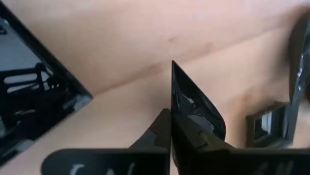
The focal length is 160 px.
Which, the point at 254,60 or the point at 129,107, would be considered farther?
the point at 254,60

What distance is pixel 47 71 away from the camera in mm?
78

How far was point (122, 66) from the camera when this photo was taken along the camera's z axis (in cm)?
10.1

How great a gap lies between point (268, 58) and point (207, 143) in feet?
0.426

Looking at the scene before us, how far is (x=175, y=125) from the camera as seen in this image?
0.275ft

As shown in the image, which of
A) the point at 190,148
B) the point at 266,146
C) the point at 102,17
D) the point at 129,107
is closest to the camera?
the point at 190,148

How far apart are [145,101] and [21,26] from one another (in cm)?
7.7

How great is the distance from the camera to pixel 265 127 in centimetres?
15.9

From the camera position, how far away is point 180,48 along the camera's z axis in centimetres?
11.2

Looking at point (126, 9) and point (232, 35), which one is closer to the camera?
point (126, 9)

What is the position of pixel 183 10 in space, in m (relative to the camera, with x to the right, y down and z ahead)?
(0.019, -0.049, 0.105)

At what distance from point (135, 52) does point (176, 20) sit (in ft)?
0.110

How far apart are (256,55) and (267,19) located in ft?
0.096

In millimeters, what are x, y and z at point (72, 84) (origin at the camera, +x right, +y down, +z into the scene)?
(-42, -2, 83)

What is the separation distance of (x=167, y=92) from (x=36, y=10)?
0.088m

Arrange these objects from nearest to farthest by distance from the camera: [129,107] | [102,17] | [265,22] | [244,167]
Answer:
[244,167] → [102,17] → [129,107] → [265,22]

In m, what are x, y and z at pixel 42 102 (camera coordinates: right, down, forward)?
(-0.055, 0.008, 0.080)

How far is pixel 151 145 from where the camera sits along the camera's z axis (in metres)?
0.060

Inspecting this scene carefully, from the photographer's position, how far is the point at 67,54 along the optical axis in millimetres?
88

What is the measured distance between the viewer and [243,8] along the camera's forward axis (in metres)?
0.120

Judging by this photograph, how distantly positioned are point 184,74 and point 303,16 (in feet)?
0.434

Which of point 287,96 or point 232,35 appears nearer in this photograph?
point 232,35

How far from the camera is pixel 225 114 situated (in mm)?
149
